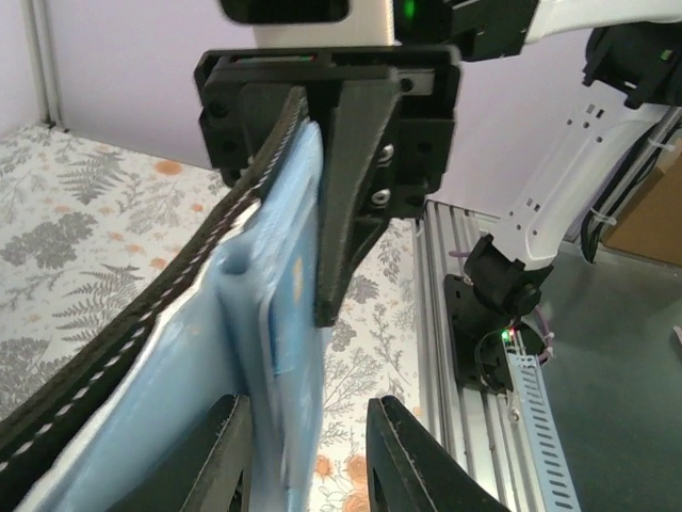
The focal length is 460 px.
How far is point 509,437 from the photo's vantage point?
1.754ft

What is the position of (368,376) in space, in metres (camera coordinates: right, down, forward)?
(0.031, 0.141, 0.550)

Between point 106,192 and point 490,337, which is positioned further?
point 106,192

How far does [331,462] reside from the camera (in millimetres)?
459

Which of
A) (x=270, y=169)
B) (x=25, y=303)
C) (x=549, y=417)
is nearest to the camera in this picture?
(x=270, y=169)

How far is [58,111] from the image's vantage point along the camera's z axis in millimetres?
815

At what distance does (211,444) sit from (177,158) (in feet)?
2.861

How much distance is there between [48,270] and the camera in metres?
0.540

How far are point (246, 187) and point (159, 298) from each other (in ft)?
0.116

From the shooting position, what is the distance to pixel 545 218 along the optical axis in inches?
19.71

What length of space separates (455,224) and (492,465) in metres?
0.449

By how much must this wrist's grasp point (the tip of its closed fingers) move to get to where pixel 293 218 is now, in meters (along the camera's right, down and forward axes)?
(-0.005, -0.043, 0.015)

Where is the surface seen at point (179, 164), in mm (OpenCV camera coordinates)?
(-281, -158, 780)

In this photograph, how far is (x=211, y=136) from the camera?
0.591 ft

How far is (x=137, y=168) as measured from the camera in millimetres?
747

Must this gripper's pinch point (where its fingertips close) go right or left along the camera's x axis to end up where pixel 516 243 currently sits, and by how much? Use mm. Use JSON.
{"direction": "right", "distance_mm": 199}

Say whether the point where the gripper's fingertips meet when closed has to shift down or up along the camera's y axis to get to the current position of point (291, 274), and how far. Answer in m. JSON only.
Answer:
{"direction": "up", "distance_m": 0.030}

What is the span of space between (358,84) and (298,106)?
2.8 cm

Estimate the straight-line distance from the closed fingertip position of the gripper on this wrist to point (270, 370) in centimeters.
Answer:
1.3

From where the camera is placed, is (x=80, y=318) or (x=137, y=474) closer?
(x=137, y=474)

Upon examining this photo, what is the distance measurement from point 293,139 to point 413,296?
0.569m

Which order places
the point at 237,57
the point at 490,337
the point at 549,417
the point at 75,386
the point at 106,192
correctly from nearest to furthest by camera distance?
the point at 75,386, the point at 237,57, the point at 549,417, the point at 490,337, the point at 106,192

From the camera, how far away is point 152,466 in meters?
0.070

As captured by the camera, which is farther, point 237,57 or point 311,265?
point 237,57

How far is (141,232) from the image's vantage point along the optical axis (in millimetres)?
632

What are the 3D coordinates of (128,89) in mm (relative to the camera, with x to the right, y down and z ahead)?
(-379, -297, 787)

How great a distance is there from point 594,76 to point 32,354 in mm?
614
